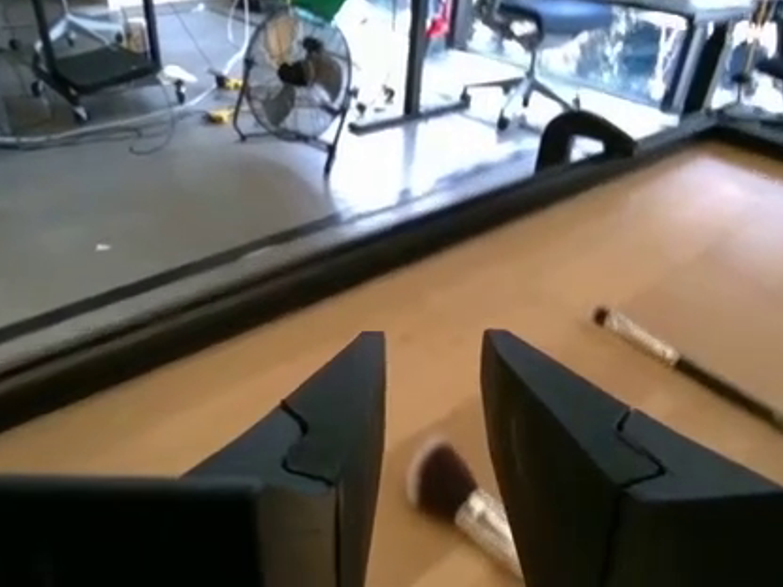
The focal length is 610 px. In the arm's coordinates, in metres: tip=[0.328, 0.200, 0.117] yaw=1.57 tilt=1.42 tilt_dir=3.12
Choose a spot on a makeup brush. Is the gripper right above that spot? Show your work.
Makeup brush: at (447, 493)
Going straight down, the gripper lands: below the image
Gap right in the image ≈ 0.030 m
Gap up in the image ≈ 0.068 m
Image right, in the arm's axes = (cos(yaw), sin(yaw)) = (cos(1.57), sin(1.57)) = (0.001, 1.000)
Image up, in the arm's axes = (-sin(yaw), cos(yaw)) = (-1.000, 0.001)
Move = gap right · image right + gap up · image up = 0.030 · (0.001, 1.000) + 0.068 · (-1.000, 0.001) = (-0.068, 0.030) m
Goal = tip + move = (0.328, 0.200) + (-0.068, 0.030) = (0.260, 0.230) m
Length of the move = √((-0.068)² + 0.030²) = 0.074 m
Lined up (within 0.02 m)? 0.074 ≥ 0.02, so no
